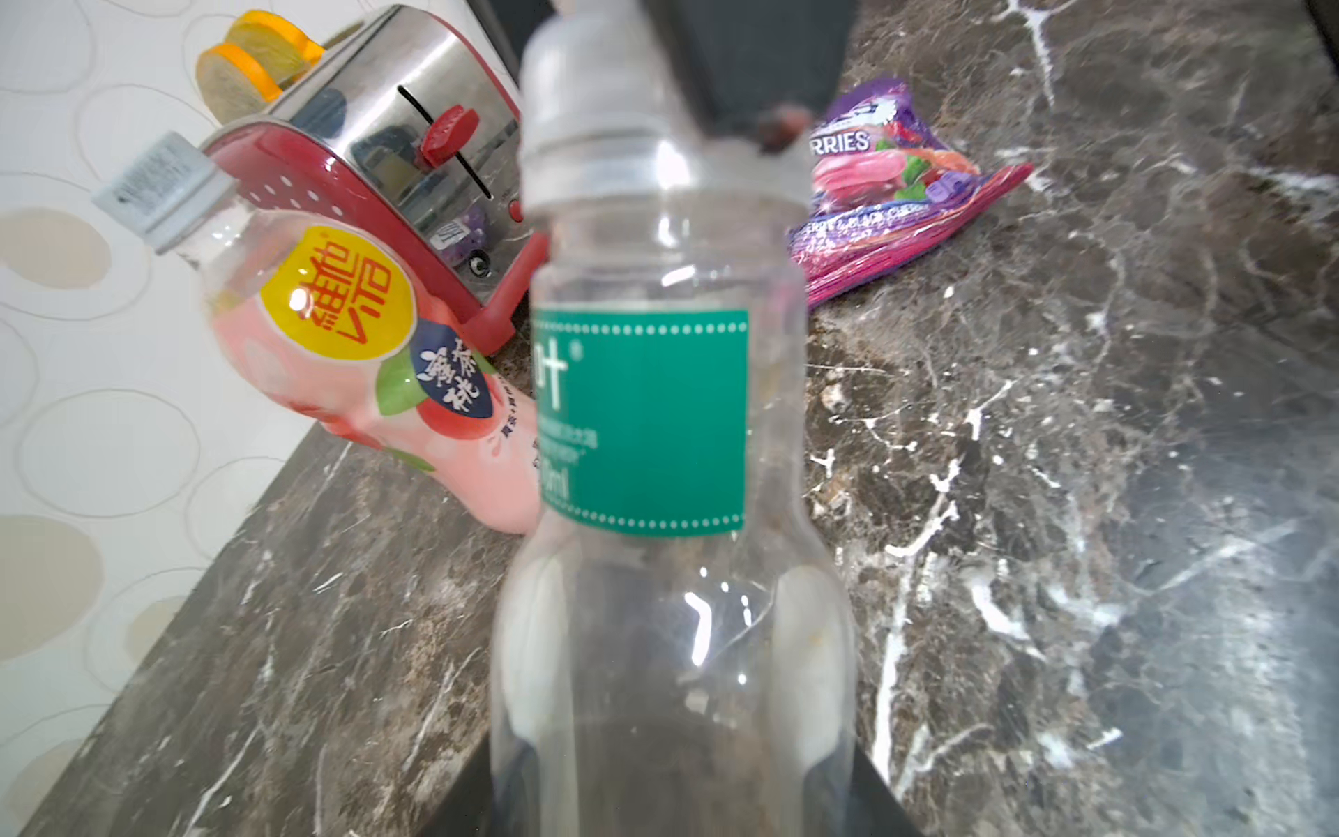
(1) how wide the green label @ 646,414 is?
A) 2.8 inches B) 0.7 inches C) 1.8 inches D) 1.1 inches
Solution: D
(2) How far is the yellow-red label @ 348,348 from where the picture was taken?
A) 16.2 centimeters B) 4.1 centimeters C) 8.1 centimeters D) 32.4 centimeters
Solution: A
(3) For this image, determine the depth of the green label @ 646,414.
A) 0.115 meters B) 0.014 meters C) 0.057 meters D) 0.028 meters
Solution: C
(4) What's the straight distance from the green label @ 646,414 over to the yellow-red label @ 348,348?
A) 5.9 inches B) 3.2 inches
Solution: A
